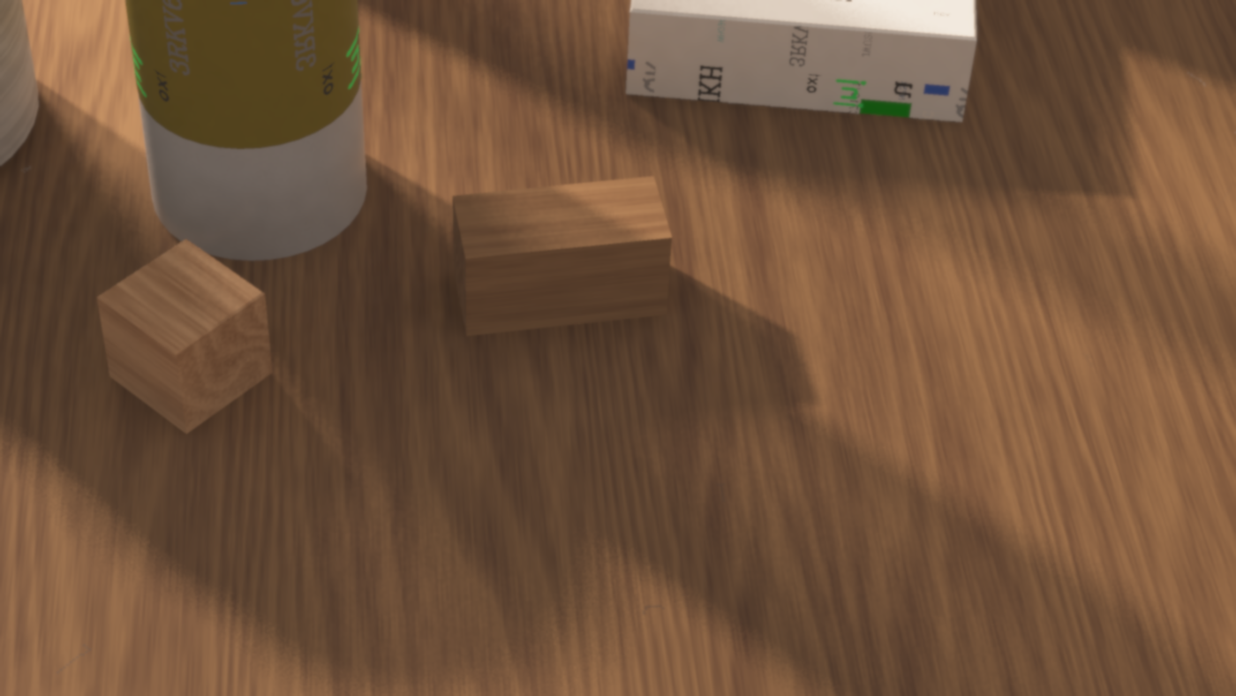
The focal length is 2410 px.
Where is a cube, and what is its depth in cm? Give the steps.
Pixel: (185, 335)
Edge pixels: (140, 269), (233, 399)
Size in pixels = √((233 - 140)² + (399 - 269)²) = 160 px
True size ≈ 4.1 cm
Distance = focal length · true size / size in pixels = 2410 · 4.1 / 160 = 61.8 cm
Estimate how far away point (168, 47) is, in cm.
61.2
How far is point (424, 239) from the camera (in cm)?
66.7
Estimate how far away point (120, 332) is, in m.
0.607
